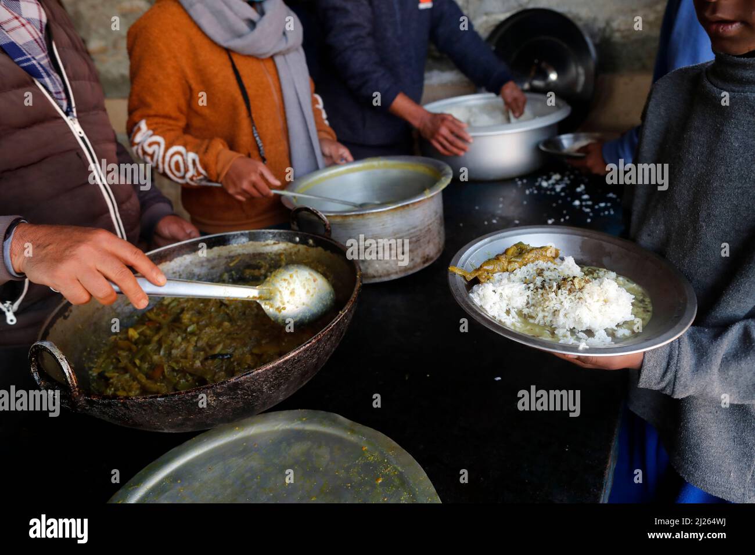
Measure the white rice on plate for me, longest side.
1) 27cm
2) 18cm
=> 2) 18cm
